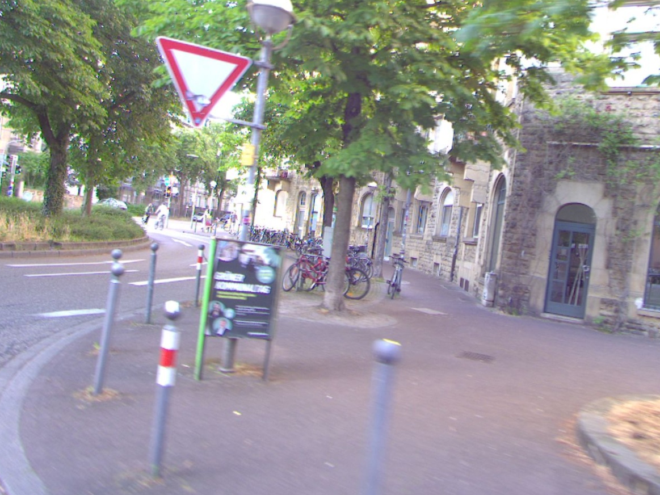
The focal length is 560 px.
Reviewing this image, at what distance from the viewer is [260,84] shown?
560 cm

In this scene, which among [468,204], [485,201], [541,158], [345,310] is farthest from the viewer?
[468,204]

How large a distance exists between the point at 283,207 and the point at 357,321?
33.4m

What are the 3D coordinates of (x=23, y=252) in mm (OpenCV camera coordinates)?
(-7143, 108, 14439)

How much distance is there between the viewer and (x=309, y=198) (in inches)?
1557

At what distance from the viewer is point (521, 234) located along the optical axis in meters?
13.0

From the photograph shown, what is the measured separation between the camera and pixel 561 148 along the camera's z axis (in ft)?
41.5

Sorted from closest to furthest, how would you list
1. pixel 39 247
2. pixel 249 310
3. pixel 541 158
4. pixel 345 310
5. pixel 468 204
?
1. pixel 249 310
2. pixel 345 310
3. pixel 541 158
4. pixel 39 247
5. pixel 468 204

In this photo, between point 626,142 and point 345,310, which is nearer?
point 345,310

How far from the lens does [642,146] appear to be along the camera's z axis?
11558 millimetres

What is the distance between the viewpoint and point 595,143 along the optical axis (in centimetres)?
1216

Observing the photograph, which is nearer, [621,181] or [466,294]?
[621,181]

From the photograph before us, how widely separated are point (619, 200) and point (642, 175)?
709mm

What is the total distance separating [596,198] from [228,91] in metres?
9.73

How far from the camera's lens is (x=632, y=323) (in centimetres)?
1157

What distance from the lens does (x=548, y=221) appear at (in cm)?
1276

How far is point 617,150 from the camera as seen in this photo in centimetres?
1189

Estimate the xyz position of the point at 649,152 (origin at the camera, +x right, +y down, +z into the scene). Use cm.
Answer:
(708, -202, 1156)

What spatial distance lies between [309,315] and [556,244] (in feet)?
22.4

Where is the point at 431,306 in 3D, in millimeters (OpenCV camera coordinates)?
(2391, 1339, 12981)

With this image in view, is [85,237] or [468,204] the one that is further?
[468,204]

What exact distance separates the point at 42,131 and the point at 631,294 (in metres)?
19.3

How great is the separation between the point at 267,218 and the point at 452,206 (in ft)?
73.8
